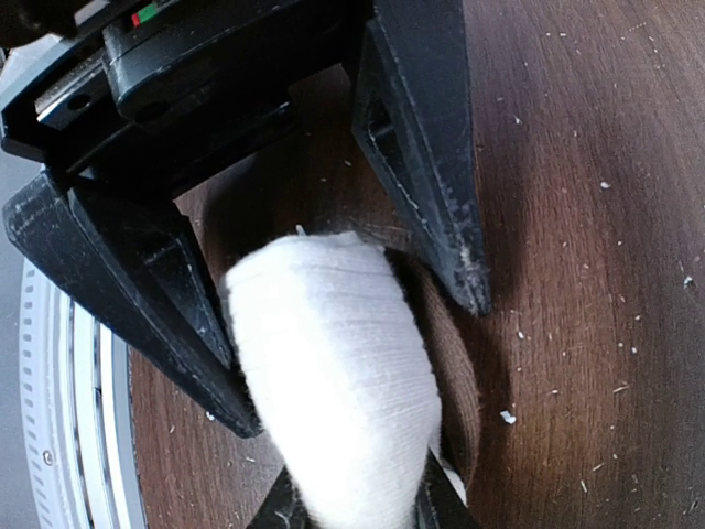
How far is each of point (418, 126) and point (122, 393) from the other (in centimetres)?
16.6

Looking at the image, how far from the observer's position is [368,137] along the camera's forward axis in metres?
0.102

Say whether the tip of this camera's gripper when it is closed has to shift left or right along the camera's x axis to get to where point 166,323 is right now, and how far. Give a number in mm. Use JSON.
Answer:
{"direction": "left", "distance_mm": 44}

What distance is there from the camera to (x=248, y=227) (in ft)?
0.424

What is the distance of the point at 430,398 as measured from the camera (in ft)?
0.241

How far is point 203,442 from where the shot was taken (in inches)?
4.84

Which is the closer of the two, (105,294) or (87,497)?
(105,294)

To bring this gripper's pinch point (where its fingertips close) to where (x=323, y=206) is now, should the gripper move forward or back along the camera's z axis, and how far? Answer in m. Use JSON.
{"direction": "forward", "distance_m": 0.028}

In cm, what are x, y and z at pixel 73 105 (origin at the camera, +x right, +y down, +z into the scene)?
(-6.3, -3.5, 6.2)

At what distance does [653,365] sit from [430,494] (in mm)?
71

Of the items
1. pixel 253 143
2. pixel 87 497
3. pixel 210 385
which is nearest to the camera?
pixel 210 385

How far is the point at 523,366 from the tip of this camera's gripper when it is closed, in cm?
5.1

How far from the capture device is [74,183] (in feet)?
0.209

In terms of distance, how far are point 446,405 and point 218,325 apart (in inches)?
2.54

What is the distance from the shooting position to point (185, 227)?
0.377 ft

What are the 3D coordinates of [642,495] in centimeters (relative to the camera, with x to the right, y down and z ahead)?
(8.4, 6.8, 7.2)

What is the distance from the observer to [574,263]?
92 millimetres

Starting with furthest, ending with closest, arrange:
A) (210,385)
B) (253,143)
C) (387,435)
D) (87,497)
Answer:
(87,497), (253,143), (210,385), (387,435)

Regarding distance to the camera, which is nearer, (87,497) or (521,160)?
(521,160)

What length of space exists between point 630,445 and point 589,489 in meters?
0.017

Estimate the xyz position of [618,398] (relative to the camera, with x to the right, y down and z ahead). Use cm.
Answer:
(7.2, 3.8, 8.1)

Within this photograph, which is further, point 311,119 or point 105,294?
point 311,119

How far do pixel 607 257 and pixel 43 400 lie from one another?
0.942 feet

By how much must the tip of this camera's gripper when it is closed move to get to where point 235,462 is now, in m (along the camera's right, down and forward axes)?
(-0.046, 0.018, 0.025)

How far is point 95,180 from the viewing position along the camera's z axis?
75 millimetres

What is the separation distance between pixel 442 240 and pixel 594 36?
9.8 centimetres

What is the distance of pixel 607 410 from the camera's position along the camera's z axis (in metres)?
0.082
